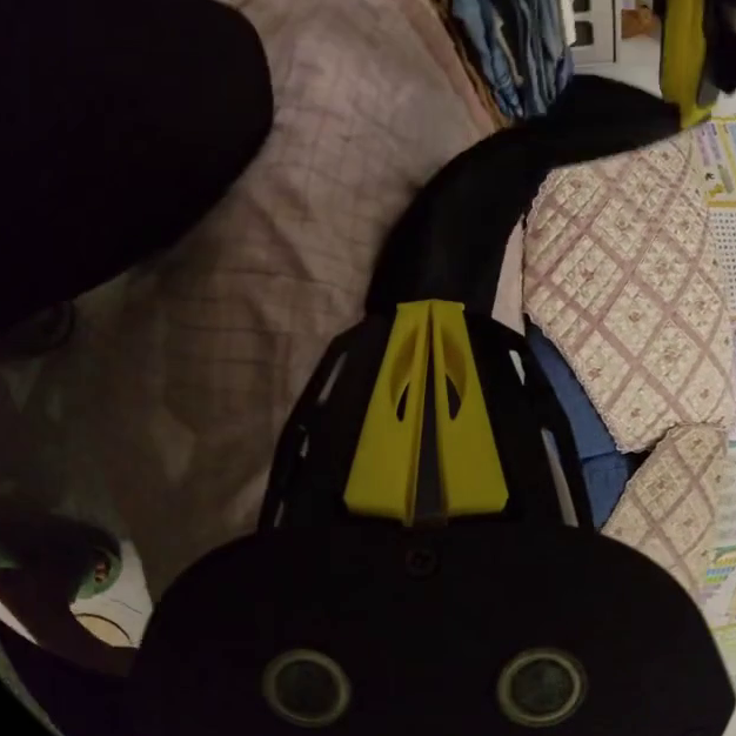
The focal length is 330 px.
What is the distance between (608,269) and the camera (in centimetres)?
80.7

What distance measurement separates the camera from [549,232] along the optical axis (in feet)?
2.84

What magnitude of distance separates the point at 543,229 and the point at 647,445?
837mm

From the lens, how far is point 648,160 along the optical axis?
29.16 inches

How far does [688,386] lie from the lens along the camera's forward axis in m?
0.76

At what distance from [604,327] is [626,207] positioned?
0.44 m

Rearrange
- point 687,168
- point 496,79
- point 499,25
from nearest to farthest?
point 499,25 < point 496,79 < point 687,168

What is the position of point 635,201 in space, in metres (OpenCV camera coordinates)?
(0.887, -0.546, 0.766)

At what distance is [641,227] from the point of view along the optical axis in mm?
767

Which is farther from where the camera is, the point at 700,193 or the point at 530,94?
the point at 700,193

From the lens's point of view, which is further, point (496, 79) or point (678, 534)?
point (678, 534)

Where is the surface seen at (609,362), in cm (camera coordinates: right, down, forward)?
(72.7, 0.8, 82.9)

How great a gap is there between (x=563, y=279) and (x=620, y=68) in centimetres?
144.0

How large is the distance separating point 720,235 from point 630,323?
3.277 feet

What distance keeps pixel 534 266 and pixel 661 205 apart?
0.57 metres

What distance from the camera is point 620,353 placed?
2.684 feet

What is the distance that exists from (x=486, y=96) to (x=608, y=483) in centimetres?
122.7

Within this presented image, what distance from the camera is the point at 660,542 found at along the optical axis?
788mm

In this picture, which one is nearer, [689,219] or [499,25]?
[499,25]

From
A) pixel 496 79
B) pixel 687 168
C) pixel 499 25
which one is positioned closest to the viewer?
pixel 499 25

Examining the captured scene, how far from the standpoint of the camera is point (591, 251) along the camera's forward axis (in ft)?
2.68

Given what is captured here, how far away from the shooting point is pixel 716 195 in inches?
33.99

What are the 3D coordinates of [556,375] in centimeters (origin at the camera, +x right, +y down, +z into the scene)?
(56.6, 3.8, 89.7)
